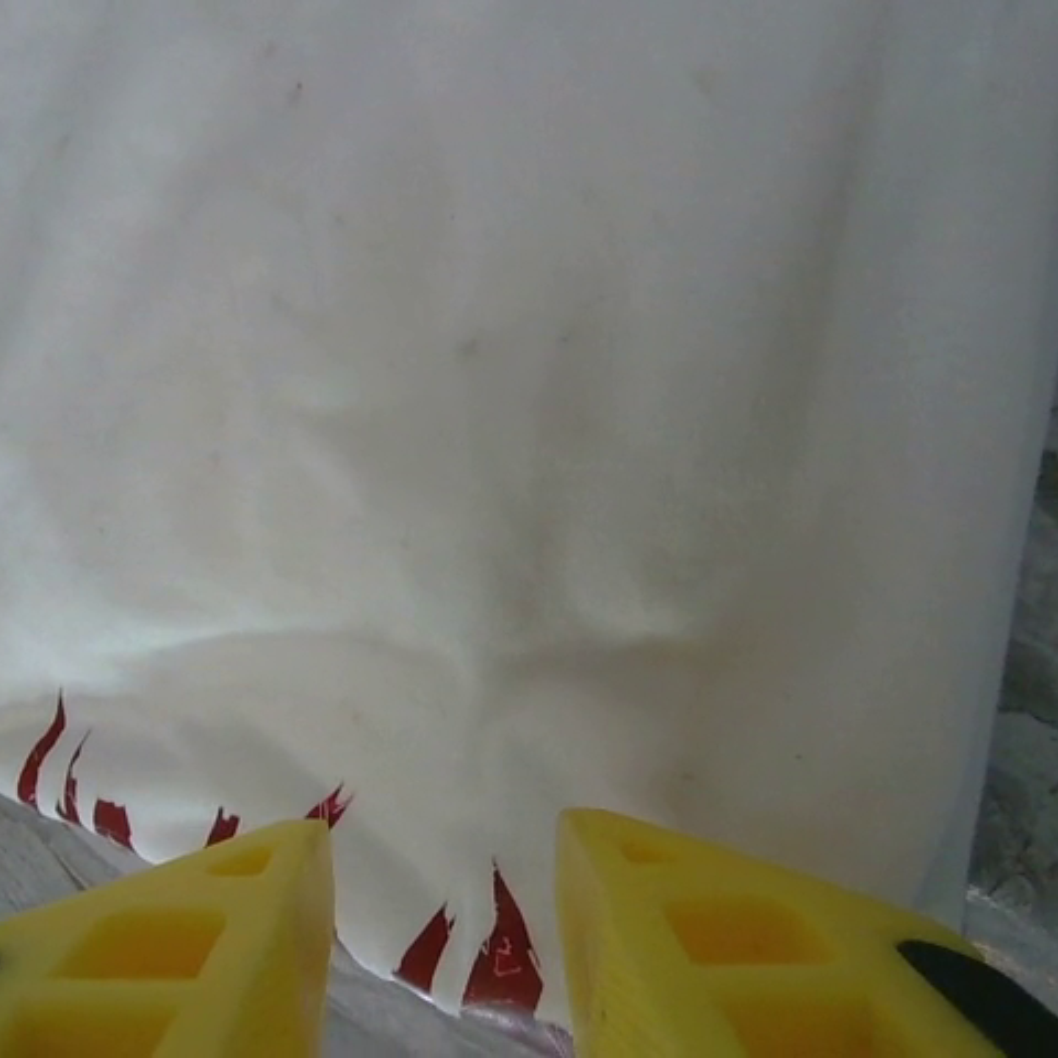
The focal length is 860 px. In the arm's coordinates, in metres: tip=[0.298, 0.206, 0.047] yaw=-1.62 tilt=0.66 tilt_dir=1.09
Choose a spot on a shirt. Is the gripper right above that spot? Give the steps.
Shirt: pixel (433, 441)
Spot straight below the gripper: (554, 768)
Gap right in the picture ≈ -0.018 m
Gap up in the picture ≈ 0.042 m
Picture right, in the arm's axes = (cos(yaw), sin(yaw)) = (cos(-1.62), sin(-1.62)) = (-0.049, -0.999)
Picture up, in the arm's axes = (-sin(yaw), cos(yaw)) = (0.999, -0.049)
Move = gap right · picture right + gap up · picture up = -0.018 · (-0.049, -0.999) + 0.042 · (0.999, -0.049) = (0.043, 0.016) m
Goal = tip + move = (0.298, 0.206) + (0.043, 0.016) = (0.341, 0.222) m
Length of the move = √(0.043² + 0.016²) = 0.046 m
Lined up (within 0.02 m)? 0.046 ≥ 0.02, so no
